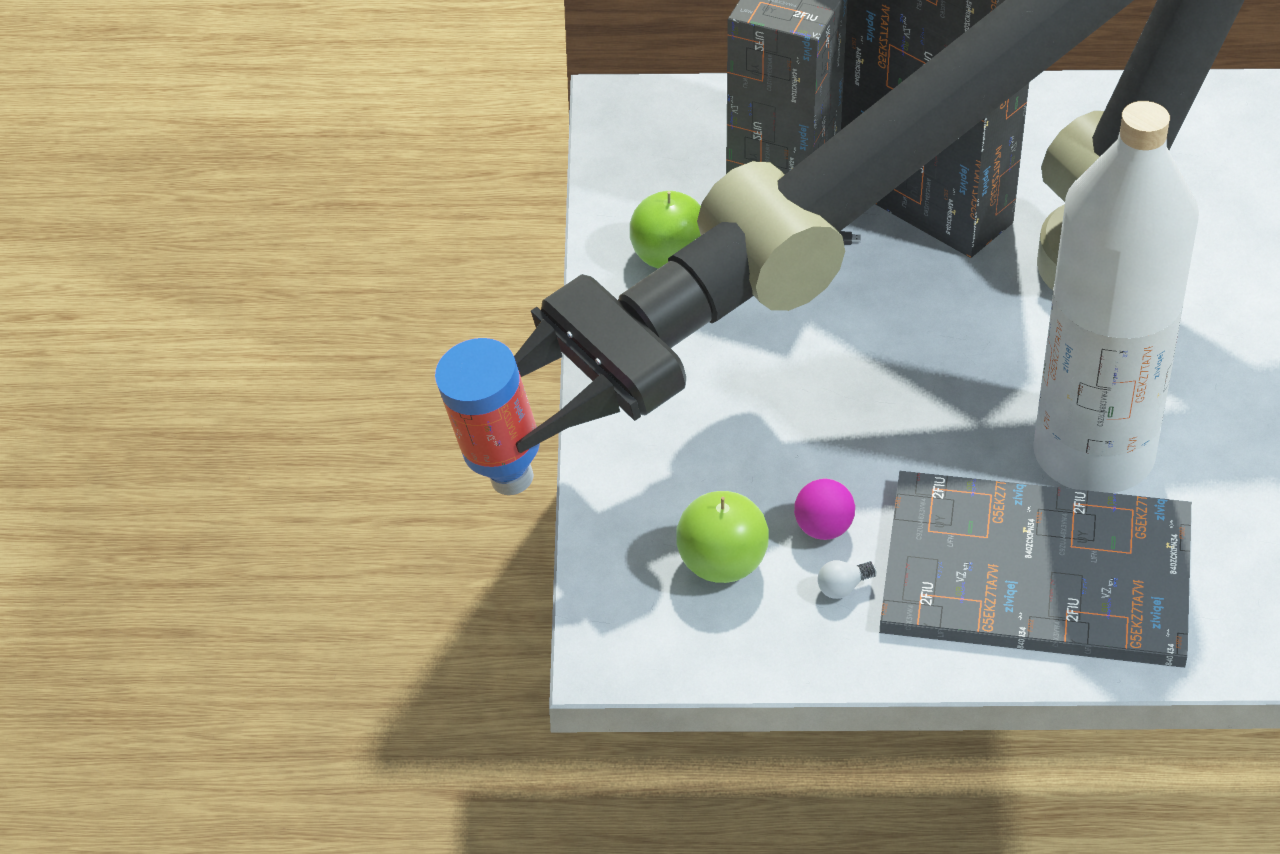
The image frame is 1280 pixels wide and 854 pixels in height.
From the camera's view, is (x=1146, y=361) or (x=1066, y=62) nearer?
(x=1146, y=361)

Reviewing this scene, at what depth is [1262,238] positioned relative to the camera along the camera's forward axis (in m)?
2.132

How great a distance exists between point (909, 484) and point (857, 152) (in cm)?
23.9

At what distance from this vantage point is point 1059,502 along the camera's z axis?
6.320ft

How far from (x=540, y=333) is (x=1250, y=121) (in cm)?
68.7

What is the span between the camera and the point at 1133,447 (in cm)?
191.9

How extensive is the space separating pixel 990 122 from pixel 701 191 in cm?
26.2

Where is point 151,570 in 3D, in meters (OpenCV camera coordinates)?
(-0.492, 0.145, 2.758)

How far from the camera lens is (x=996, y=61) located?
1.880 meters

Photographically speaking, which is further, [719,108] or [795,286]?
[719,108]

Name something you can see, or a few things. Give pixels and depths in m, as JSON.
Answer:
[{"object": "box", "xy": [783, 79], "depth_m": 2.025}, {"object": "bottle", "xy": [488, 411], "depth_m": 1.807}]

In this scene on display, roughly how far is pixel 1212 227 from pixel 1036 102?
19.7 cm

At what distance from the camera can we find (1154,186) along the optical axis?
5.798 feet

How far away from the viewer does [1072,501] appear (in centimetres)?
192.7

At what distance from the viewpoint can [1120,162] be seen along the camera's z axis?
1768mm

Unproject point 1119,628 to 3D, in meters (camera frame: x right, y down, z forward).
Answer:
(0.324, 0.136, 1.847)

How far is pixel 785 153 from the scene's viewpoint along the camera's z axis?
2.075 meters

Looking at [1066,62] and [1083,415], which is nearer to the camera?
[1083,415]
